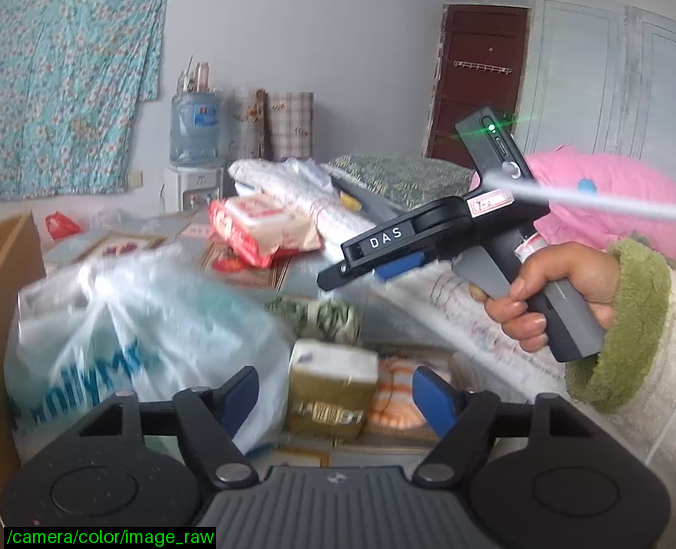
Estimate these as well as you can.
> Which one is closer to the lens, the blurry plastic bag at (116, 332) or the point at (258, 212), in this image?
The blurry plastic bag at (116, 332).
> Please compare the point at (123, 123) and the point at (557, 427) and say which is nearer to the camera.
The point at (557, 427).
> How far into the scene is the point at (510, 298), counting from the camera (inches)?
8.2in.
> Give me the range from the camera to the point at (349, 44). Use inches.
76.8in.
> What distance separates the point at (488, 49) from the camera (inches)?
84.3in.
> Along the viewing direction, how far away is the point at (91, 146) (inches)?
51.2in.
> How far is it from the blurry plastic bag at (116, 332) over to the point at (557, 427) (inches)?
8.2in.
